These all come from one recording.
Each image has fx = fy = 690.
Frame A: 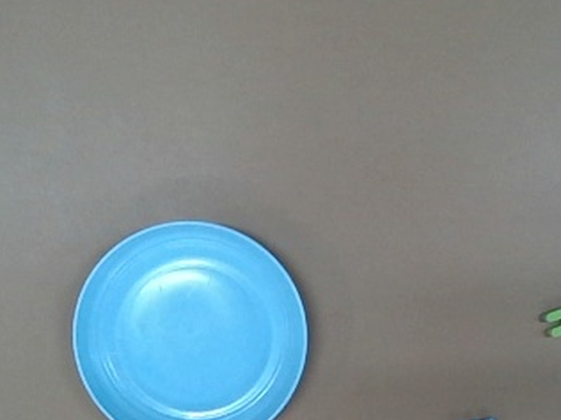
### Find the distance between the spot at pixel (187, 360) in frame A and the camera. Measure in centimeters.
Approximately 60.0 cm.

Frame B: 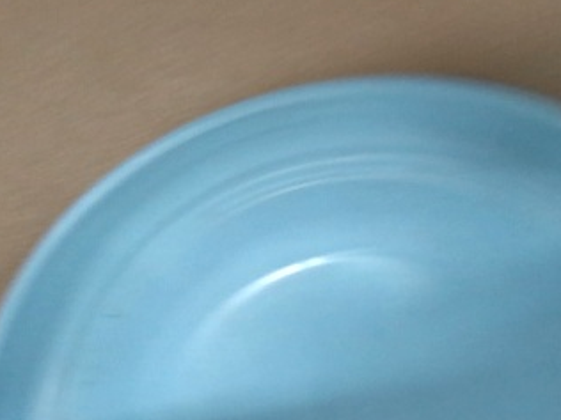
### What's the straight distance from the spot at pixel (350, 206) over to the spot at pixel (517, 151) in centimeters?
Approximately 4.1 cm.

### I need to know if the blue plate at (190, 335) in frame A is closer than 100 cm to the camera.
Yes.

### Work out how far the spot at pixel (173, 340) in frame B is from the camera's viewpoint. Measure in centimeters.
Approximately 17.7 cm.

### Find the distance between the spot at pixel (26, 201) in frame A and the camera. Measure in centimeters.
Approximately 61.1 cm.

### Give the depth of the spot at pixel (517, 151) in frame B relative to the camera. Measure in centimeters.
Approximately 15.2 cm.

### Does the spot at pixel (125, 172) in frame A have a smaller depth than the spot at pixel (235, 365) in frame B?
No.

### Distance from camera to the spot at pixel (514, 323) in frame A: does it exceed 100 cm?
No.

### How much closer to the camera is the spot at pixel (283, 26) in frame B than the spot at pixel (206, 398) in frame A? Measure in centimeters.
42.7 cm.

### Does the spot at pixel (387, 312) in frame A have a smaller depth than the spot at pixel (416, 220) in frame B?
No.

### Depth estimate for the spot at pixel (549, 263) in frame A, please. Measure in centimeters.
Approximately 60.2 cm.

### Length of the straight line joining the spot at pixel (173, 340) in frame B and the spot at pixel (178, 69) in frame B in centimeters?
Approximately 6.8 cm.

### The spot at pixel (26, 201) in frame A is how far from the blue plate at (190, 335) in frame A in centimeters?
Approximately 18.4 cm.

